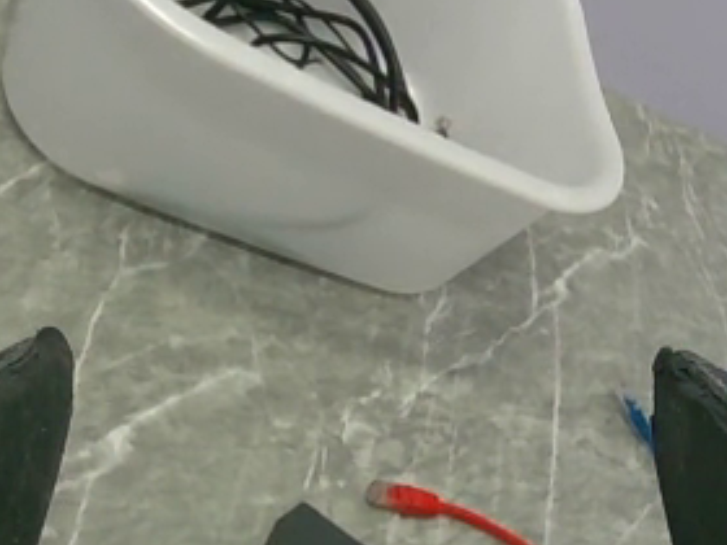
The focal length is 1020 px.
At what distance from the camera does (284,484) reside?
51.1 cm

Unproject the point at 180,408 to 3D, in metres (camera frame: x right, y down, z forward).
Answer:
(-0.089, 0.066, 0.500)

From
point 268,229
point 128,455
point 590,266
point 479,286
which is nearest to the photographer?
point 128,455

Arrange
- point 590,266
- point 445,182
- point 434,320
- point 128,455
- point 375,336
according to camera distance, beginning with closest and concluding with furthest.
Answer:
1. point 128,455
2. point 445,182
3. point 375,336
4. point 434,320
5. point 590,266

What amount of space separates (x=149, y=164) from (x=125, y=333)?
85 millimetres

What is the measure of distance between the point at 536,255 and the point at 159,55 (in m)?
0.385

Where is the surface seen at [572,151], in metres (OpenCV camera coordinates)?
(0.126, -0.073, 0.608)

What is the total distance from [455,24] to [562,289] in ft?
0.681

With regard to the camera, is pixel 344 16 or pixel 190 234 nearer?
pixel 190 234

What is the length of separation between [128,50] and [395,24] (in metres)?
0.328

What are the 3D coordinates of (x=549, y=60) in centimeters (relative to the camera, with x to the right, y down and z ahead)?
(12.2, -13.9, 66.2)

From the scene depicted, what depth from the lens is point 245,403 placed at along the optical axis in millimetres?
525

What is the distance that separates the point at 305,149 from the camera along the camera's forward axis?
49.3 cm

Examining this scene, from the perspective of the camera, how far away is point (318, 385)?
1.836 ft

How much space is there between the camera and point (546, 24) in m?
0.674

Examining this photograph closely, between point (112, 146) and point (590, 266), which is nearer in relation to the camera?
point (112, 146)

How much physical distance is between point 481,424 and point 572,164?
16.5 cm

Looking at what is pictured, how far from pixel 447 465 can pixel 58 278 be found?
0.239 metres

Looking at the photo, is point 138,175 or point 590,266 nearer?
point 138,175

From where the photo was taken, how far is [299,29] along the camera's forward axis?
71.0 cm

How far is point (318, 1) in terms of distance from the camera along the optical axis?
71.6cm

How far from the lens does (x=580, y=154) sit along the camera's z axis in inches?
23.63

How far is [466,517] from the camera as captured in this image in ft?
1.855
